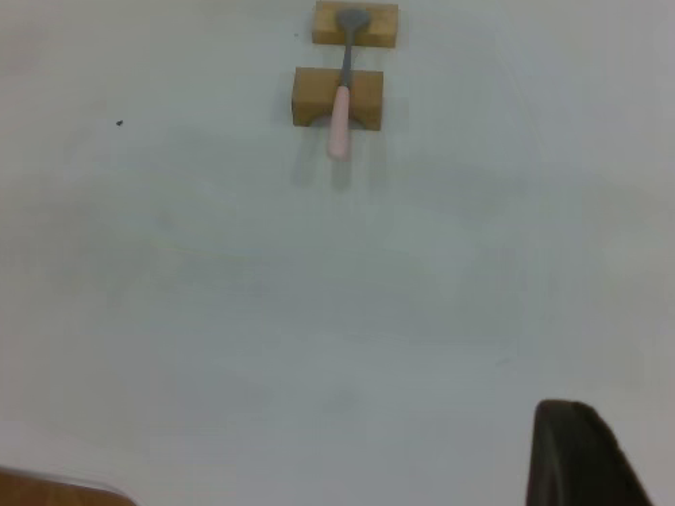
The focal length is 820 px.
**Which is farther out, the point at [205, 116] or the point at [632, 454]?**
The point at [205, 116].

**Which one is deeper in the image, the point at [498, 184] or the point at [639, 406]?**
The point at [498, 184].

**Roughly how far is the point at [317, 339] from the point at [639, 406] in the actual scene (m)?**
About 0.185m.

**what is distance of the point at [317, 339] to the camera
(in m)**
About 0.491m.

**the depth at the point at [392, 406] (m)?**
About 0.471m.

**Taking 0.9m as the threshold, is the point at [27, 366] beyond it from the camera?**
No.

